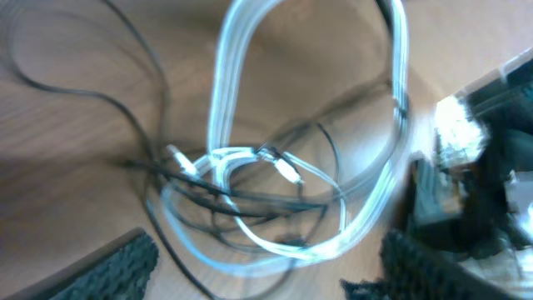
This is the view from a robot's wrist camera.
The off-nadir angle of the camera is 41 deg.
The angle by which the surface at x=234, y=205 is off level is 0 deg.
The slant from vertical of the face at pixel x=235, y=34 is 89 deg.
